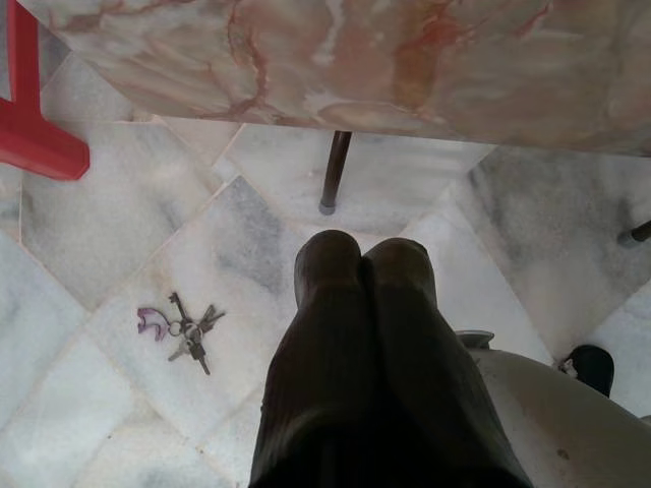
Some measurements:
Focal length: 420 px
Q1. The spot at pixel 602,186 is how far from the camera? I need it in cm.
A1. 62.8 cm or so.

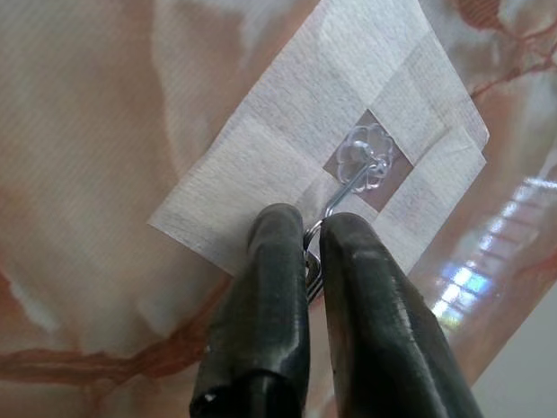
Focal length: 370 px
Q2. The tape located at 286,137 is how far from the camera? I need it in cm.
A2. 10.5 cm or so.

